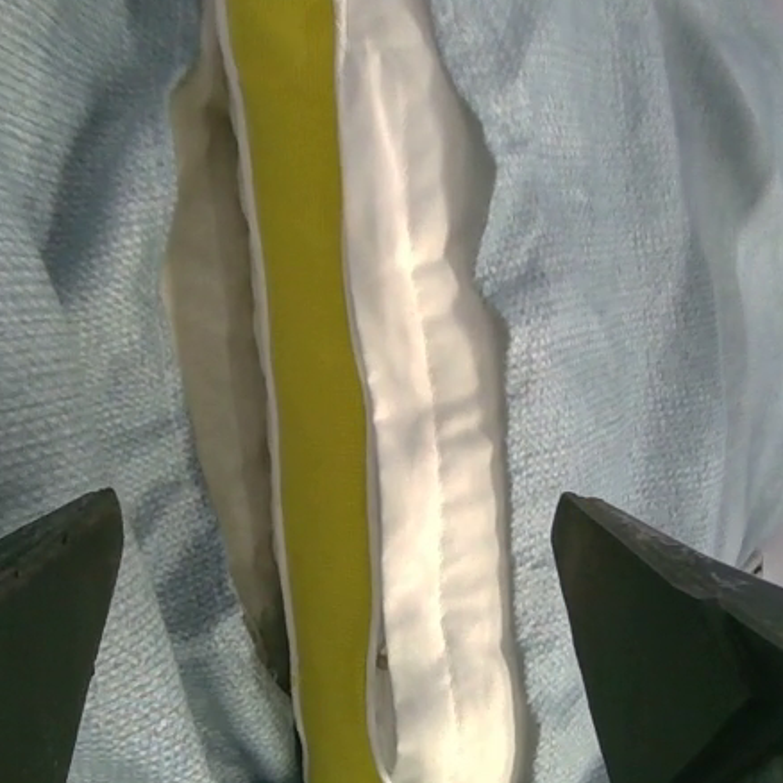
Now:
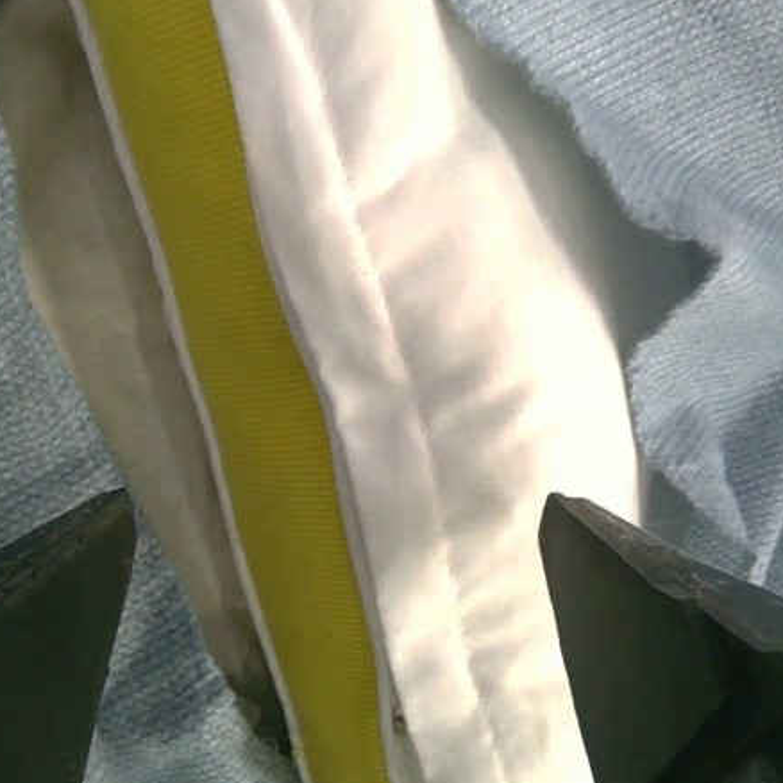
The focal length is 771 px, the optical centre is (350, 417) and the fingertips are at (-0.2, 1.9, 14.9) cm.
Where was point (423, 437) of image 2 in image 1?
[435, 439]
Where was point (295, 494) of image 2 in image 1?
[333, 471]
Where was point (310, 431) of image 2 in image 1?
[352, 425]
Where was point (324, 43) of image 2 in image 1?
[410, 153]
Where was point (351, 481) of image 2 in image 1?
[377, 468]
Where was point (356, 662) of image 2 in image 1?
[355, 612]
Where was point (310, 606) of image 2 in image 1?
[327, 561]
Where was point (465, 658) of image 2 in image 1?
[440, 615]
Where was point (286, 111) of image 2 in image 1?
[377, 194]
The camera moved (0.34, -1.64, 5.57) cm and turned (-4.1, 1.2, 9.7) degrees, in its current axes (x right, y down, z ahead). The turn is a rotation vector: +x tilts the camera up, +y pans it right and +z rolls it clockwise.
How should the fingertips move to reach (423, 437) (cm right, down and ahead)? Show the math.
In image 1: (435, 439)
Lens distortion: small
Corrected for the turn = (435, 439) rotated by (4.1, -1.2, -9.7) degrees = (417, 371)
Parallax in y = 371 − 437 = -66 px
Pixels from centre = 371 − 417 = -46 px
Depth = (focal length × move down − pixels from centre × move ahead) ÷ parallax = (771 × (-1.64) − (-46) × 5.57) ÷ (-66) = (-1264.44 − (-256.22)) ÷ (-66) = -1008.22 ÷ (-66) = 15.3 cm
Right of the camera = (x − centre x) × depth ÷ focal length = (423 − 350) × 15.3 ÷ 771 = 1.4 cm
Down from the camera = (y − centre y) × depth ÷ focal length = (437 − 417) × 15.3 ÷ 771 = 0.4 cm
From the fingertips = (right, down, depth) − fingertips = (1.4, 0.4, 15.3) − (-0.2, 1.9, 14.9) = (1.6, -1.5, 0.4) cm
Is that point where the fingertips would close? maybe
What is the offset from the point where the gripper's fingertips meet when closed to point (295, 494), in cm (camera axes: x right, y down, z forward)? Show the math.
In image 1: (333, 471)
Lens distortion: small
Corrected for the turn = (333, 471) rotated by (4.1, -1.2, -9.7) degrees = (322, 419)
Parallax in y = 419 − 494 = -75 px
Pixels from centre = 419 − 417 = 2 px
Depth = (focal length × move down − pixels from centre × move ahead) ÷ parallax = (771 × (-1.64) − 2 × 5.57) ÷ (-75) = (-1264.44 − 11.14) ÷ (-75) = -1275.58 ÷ (-75) = 17.0 cm
Right of the camera = (x − centre x) × depth ÷ focal length = (295 − 350) × 17.0 ÷ 771 = -1.2 cm
Down from the camera = (y − centre y) × depth ÷ focal length = (494 − 417) × 17.0 ÷ 771 = 1.7 cm
From the fingertips = (right, down, depth) − fingertips = (-1.2, 1.7, 17.0) − (-0.2, 1.9, 14.9) = (-1.0, -0.2, 2.1) cm
Is that point where the fingertips would close? maybe
